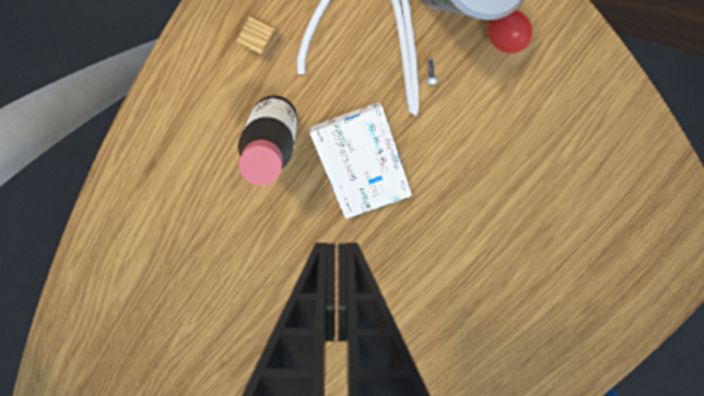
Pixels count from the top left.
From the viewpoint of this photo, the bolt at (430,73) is 41 cm away.
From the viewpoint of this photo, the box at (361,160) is 43 cm away.
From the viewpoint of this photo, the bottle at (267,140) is 32 cm away.
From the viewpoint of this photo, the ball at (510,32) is 36 cm away.
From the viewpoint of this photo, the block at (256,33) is 37 cm away.
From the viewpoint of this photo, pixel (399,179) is 44 cm away.
